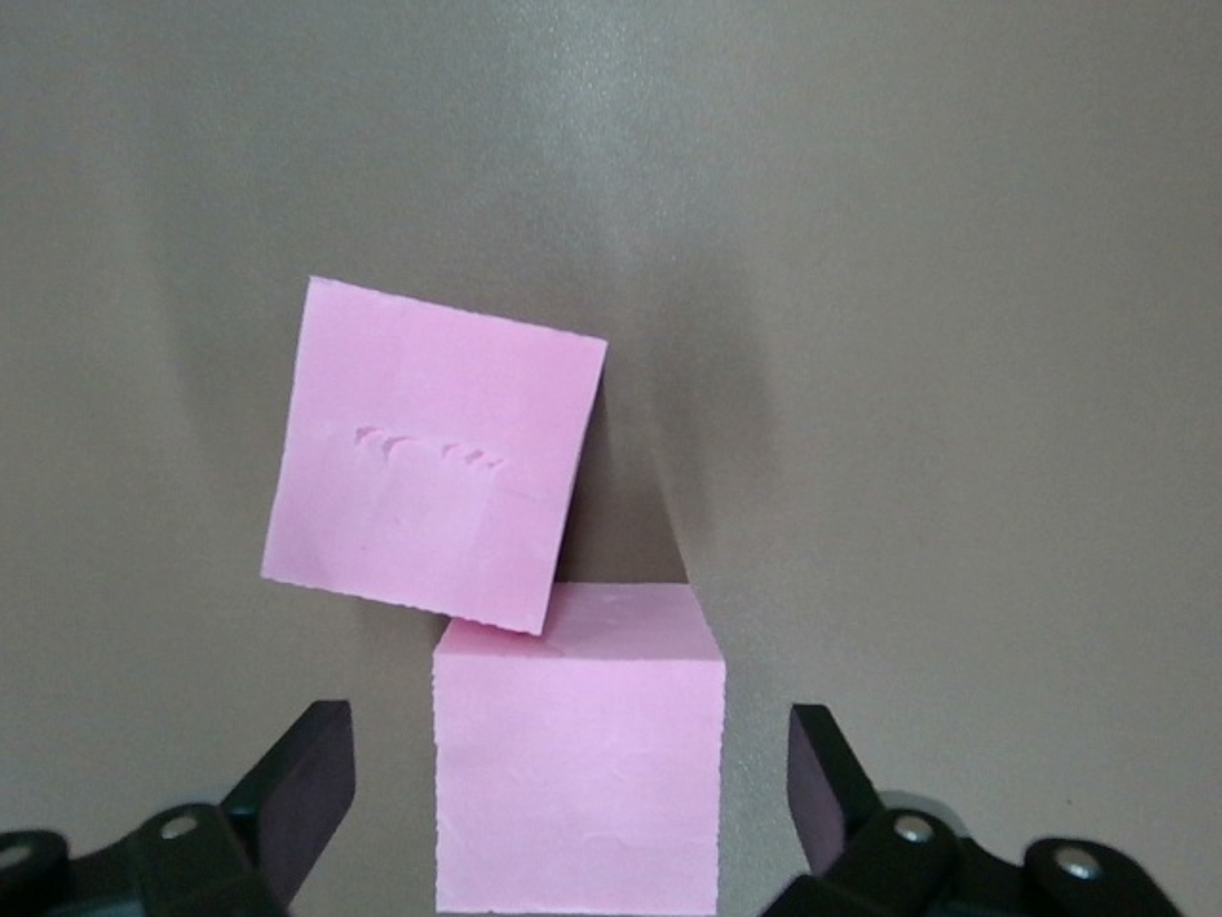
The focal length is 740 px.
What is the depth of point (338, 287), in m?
0.146
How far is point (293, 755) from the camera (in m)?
0.127
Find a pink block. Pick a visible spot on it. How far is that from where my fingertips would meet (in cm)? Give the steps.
Where the fingertips would meet: at (570, 746), depth: about 16.4 cm
Pink block: at (579, 734), depth: about 15.8 cm
Forward = object depth - fingertip depth = 15.8 - 16.4 = -0.6 cm
Right of the fingertips: about 0.2 cm
Down from the fingertips: about -0.5 cm
Total distance = sqrt(forward^2 + right^2 + down^2) = sqrt((-0.6)^2 + 0.2^2 + (-0.5)^2) = 0.8 cm
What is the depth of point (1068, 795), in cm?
22.7
